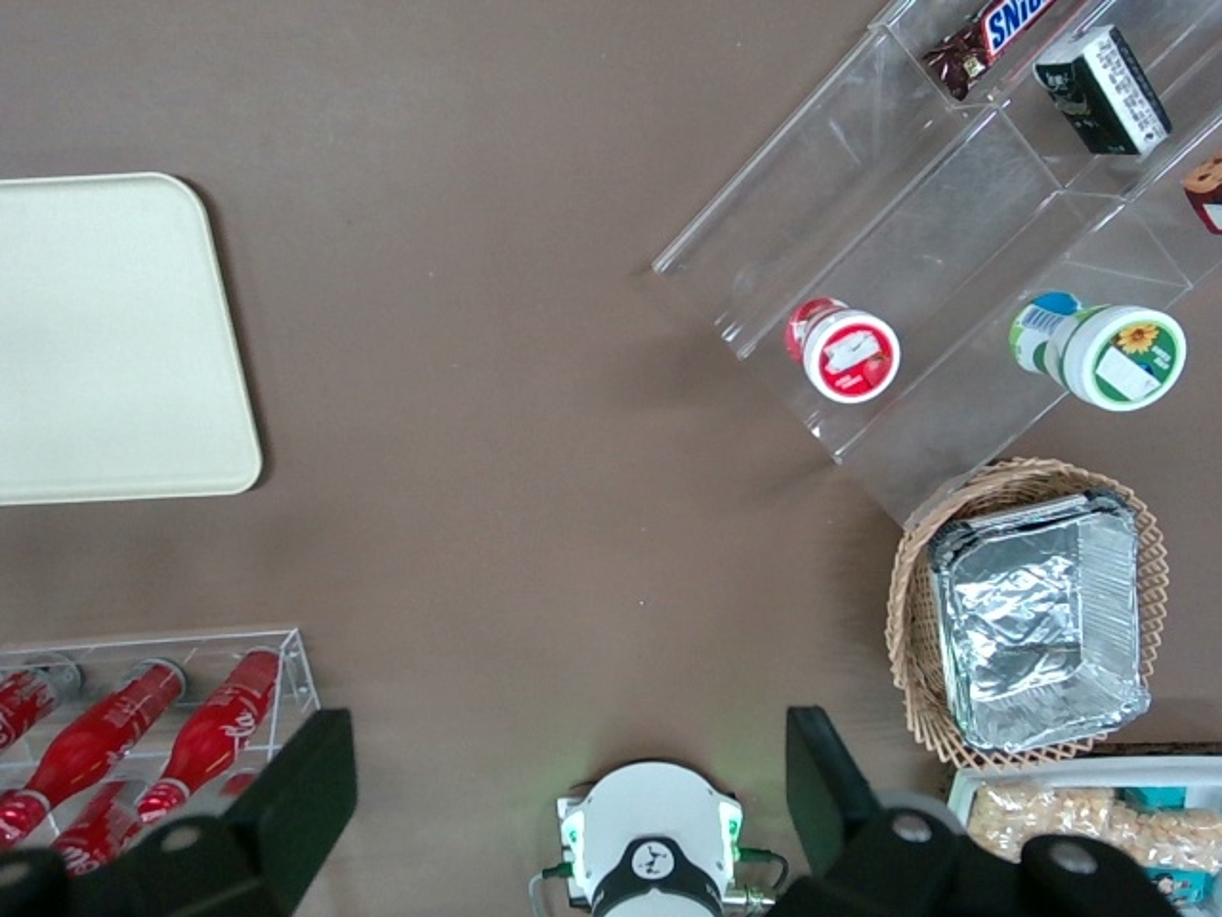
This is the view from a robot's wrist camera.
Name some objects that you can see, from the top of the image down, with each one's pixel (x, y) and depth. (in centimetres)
- clear plastic bin: [877, 125]; 55.5 cm
- clear acrylic display rack: [892, 195]; 56.9 cm
- white red-labeled jar: [848, 354]; 43.1 cm
- aluminum foil package: [1039, 619]; 60.8 cm
- wicker basket: [911, 633]; 66.2 cm

